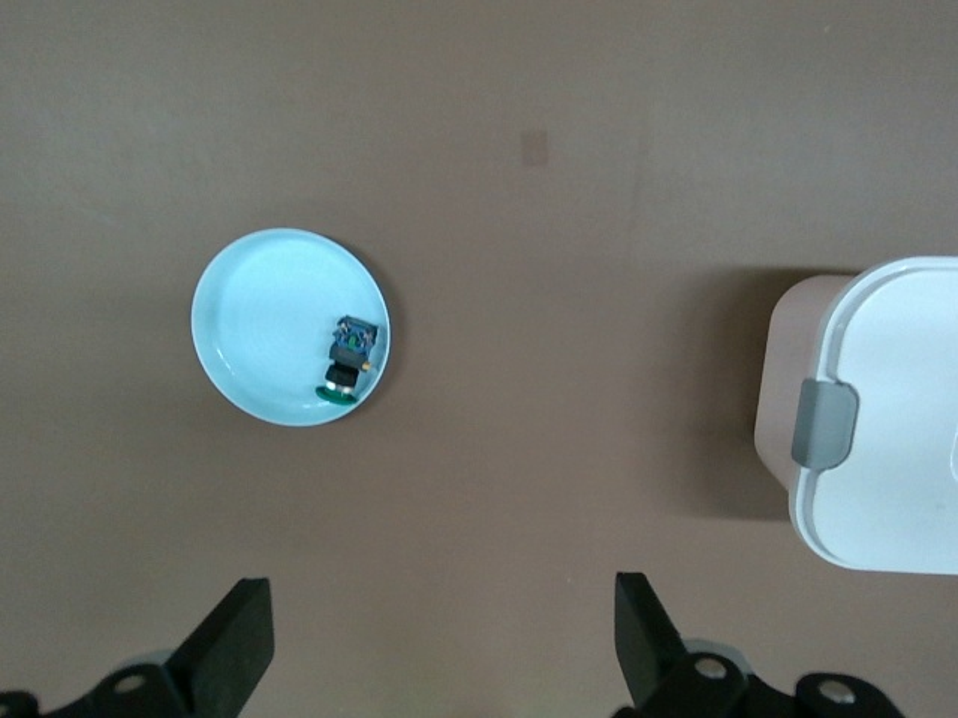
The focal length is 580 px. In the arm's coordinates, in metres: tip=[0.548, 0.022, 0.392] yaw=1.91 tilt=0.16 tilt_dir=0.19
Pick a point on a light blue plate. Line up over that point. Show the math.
Light blue plate: at (271, 298)
Going straight down, the gripper lands at: (481, 329)
Offset right in the picture ≈ -0.196 m
Offset up in the picture ≈ 0.035 m
Picture right, in the arm's axes = (cos(yaw), sin(yaw)) = (cos(1.91), sin(1.91)) = (-0.333, 0.943)
Picture up, in the arm's axes = (-sin(yaw), cos(yaw)) = (-0.943, -0.333)
Move = offset right * picture right + offset up * picture up = -0.196 * (-0.333, 0.943) + 0.035 * (-0.943, -0.333) = (0.032, -0.196) m
Goal = tip + move = (0.548, 0.022) + (0.032, -0.196) = (0.580, -0.174) m
Distance to move = sqrt(0.032^2 + (-0.196)^2) = 0.199 m
Lined up to begin with (within 0.02 m)? 0.199 >= 0.02, so no
